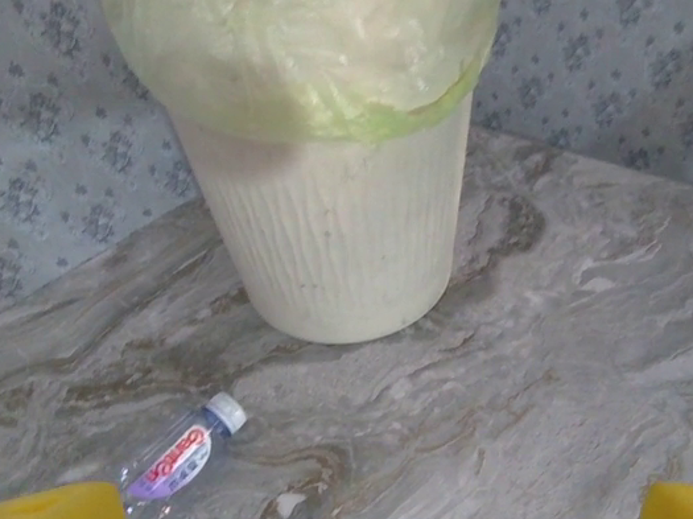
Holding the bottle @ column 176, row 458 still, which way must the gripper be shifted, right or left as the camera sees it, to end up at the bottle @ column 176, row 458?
left

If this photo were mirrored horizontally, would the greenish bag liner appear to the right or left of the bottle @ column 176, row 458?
left

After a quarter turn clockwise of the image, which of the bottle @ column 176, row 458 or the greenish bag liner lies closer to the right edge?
the greenish bag liner

